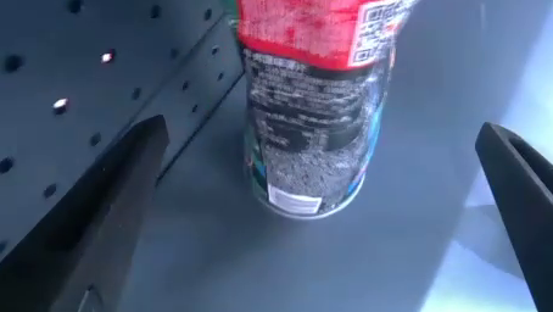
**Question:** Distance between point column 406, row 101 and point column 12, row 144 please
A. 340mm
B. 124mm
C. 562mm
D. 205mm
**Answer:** D

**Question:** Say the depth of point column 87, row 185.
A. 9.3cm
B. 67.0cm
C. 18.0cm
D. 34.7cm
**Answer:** A

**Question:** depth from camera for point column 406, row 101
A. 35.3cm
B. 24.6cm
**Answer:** B

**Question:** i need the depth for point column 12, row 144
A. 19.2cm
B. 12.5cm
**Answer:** B

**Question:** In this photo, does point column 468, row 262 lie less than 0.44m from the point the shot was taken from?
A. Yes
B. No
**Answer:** A

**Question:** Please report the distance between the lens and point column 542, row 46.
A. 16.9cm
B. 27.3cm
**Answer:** B

